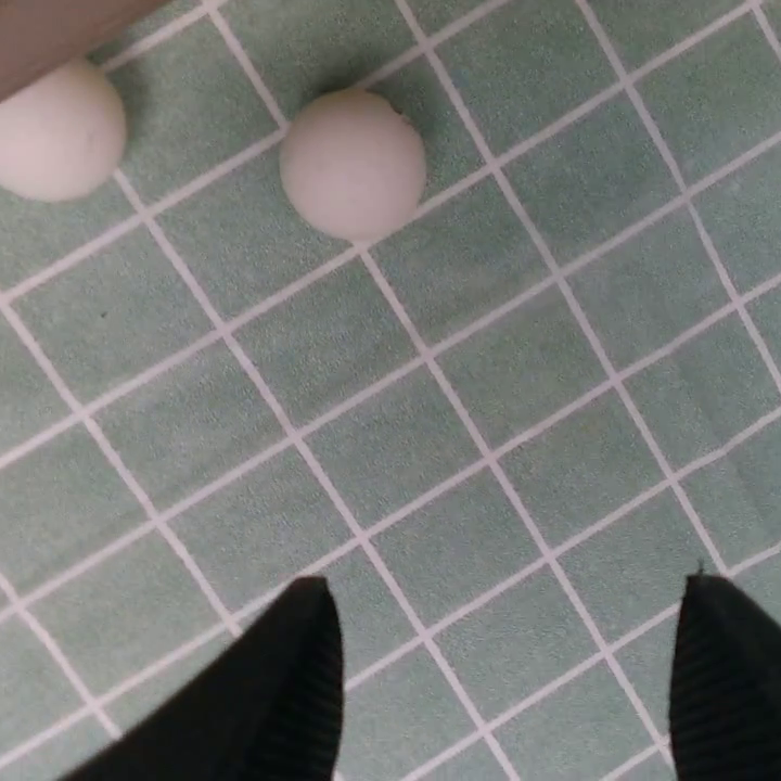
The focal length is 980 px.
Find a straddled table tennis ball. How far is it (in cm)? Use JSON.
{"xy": [353, 164], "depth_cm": 25.8}
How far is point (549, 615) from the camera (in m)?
0.323
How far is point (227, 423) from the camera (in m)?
0.298
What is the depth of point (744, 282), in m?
0.318
